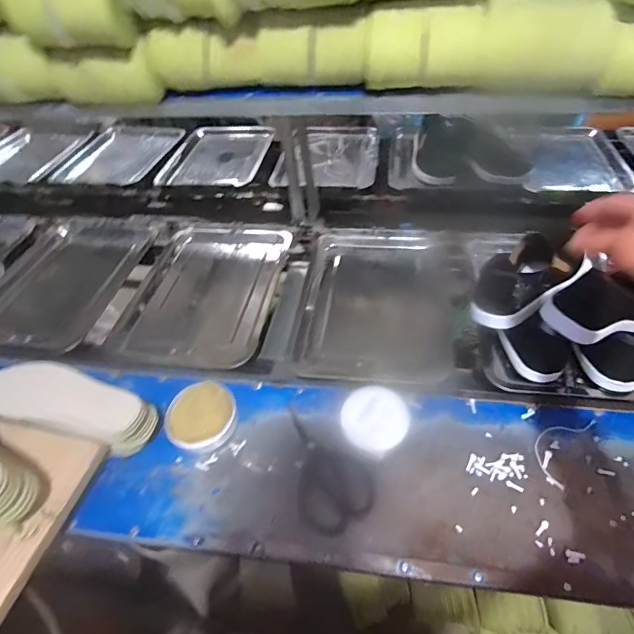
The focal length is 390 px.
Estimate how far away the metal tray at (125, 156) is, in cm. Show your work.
Opposite edges: (48, 182), (184, 132)
Physical size ≈ 43.3 cm
Apparent size = √((184 − 48)² + (182 − 132)²) = 145 px
Distance = focal length × physical size ÷ apparent size = 390 × 43.3 ÷ 145 = 116.5 cm
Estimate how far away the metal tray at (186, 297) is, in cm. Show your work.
Opposite edges: (104, 351), (290, 232)
Physical size ≈ 43.5 cm
Apparent size = √((290 − 104)² + (351 − 232)²) = 221 px
Distance = focal length × physical size ÷ apparent size = 390 × 43.5 ÷ 221 = 76.8 cm
